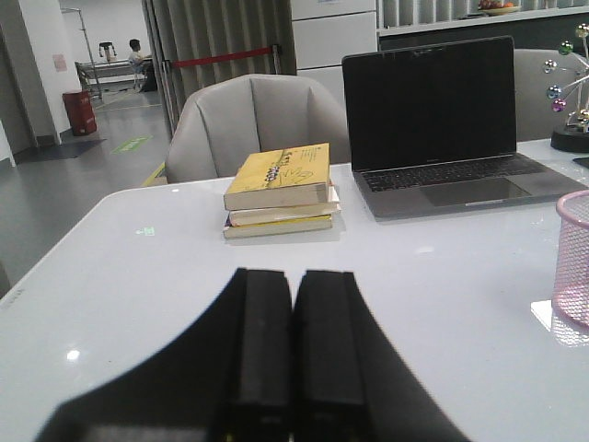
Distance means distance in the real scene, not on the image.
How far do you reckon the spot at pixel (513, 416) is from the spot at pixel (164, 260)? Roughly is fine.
0.44 m.
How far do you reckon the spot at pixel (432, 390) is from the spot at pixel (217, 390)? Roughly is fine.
0.32 m.
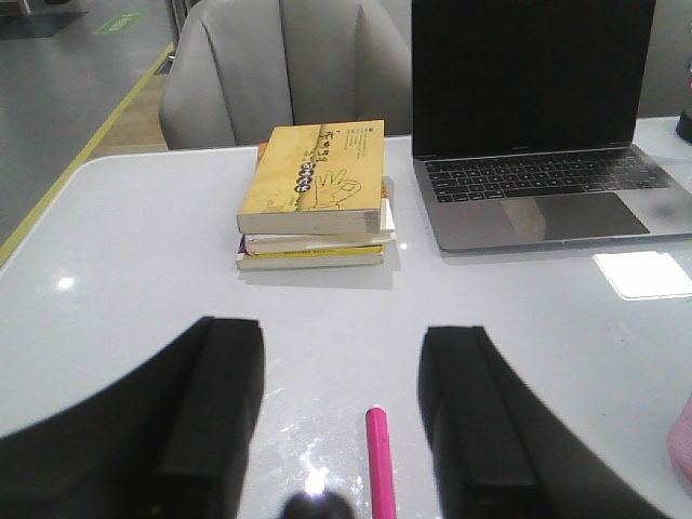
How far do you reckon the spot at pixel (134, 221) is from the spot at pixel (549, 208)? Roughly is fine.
0.49 m.
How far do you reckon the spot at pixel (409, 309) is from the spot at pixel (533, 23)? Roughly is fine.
0.40 m.
